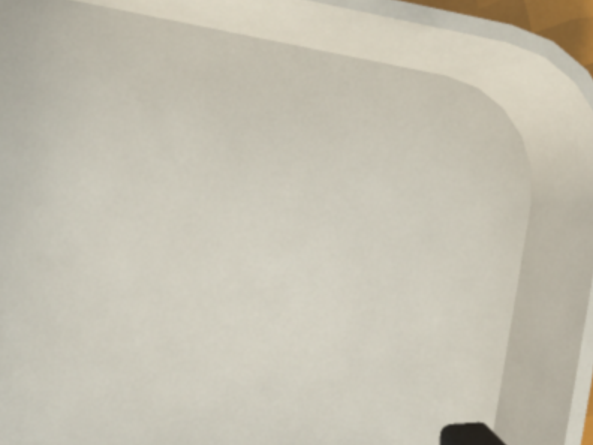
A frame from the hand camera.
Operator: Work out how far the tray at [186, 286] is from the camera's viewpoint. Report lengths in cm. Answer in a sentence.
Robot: In this image, the depth of the tray at [186, 286] is roughly 19.8 centimeters.
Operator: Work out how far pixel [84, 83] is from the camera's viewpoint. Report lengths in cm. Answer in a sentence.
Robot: In this image, the depth of pixel [84, 83] is roughly 19.3 centimeters.
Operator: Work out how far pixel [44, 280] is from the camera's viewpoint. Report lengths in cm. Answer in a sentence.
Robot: In this image, the depth of pixel [44, 280] is roughly 18.9 centimeters.
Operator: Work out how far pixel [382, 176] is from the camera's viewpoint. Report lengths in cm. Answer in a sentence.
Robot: In this image, the depth of pixel [382, 176] is roughly 21.1 centimeters.
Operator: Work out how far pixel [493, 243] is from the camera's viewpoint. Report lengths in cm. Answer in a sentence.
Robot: In this image, the depth of pixel [493, 243] is roughly 21.8 centimeters.
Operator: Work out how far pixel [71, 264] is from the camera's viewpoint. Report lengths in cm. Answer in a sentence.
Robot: In this image, the depth of pixel [71, 264] is roughly 19.1 centimeters.
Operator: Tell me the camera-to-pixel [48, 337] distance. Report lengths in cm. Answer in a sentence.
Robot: Along the camera's viewing axis, pixel [48, 337] is 18.9 centimeters out.
